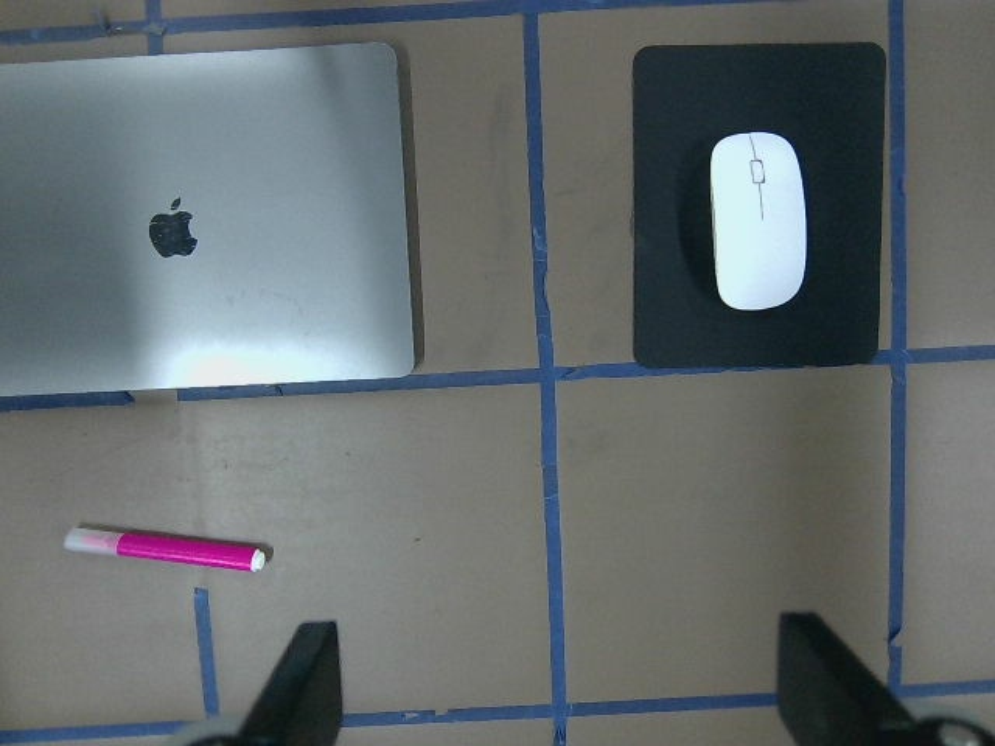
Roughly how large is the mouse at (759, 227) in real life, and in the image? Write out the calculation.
True span ≈ 11.1 cm
Edges: (754, 132), (764, 309)
Span in the image = √((764 - 754)² + (309 - 132)²) = 177 px
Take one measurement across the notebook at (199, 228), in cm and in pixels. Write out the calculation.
True span ≈ 21.3 cm
Edges: (192, 55), (207, 386)
Span in the image = √((207 - 192)² + (386 - 55)²) = 331 px
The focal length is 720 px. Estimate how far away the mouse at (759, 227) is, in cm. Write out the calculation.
Depth = focal length · true span / span in the image = 720 · 11.1 / 177 = 45.2 cm
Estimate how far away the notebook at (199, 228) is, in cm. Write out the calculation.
Depth = focal length · true span / span in the image = 720 · 21.3 / 331 = 46.3 cm
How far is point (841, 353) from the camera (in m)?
0.485
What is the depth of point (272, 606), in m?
0.504
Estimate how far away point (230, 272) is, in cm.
47.4
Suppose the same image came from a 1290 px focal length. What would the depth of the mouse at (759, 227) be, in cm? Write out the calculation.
Depth = focal length · true span / span in the image = 1290 · 11.1 / 177 = 80.9 cm
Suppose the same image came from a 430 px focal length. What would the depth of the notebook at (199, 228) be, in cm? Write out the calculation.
Depth = focal length · true span / span in the image = 430 · 21.3 / 331 = 27.7 cm
